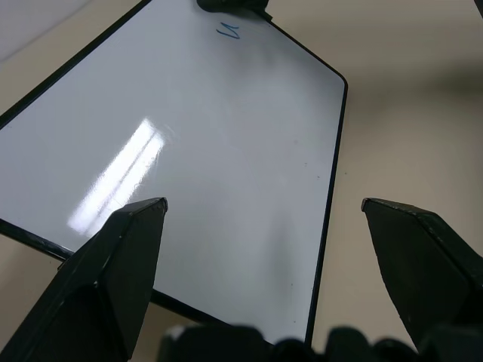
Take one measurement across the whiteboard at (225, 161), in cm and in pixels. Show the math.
True span ≈ 20.1 cm
Endpoints: (55, 83), (325, 208)
Span in pixels = √((325 − 55)² + (208 − 83)²) = 298 px
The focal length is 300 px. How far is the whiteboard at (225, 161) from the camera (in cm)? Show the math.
Distance from the camera = focal length × true span ÷ span in pixels = 300 × 20.1 ÷ 298 = 20.2 cm
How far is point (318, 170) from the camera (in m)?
0.25
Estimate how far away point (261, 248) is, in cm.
19.5
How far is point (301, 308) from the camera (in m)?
0.19
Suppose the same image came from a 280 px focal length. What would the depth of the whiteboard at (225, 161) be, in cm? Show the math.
Distance from the camera = focal length × true span ÷ span in pixels = 280 × 20.1 ÷ 298 = 18.9 cm
